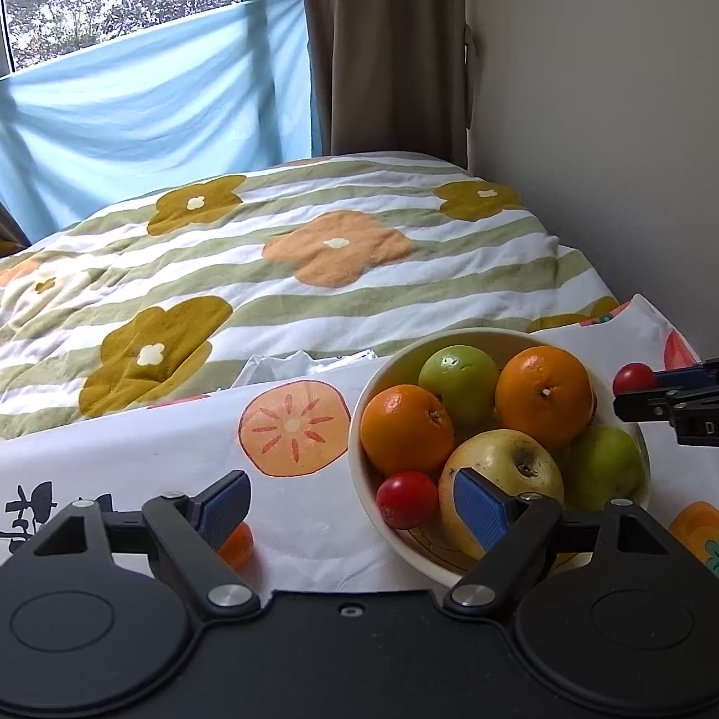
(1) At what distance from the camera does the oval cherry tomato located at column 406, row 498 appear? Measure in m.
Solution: Roughly 0.204 m
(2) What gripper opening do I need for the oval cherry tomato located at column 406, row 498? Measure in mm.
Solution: Roughly 32 mm
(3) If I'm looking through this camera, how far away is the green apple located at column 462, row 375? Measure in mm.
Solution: Roughly 252 mm
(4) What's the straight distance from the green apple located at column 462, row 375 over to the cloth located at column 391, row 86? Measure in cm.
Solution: Roughly 129.3 cm
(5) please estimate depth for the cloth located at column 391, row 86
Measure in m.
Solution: Roughly 1.097 m
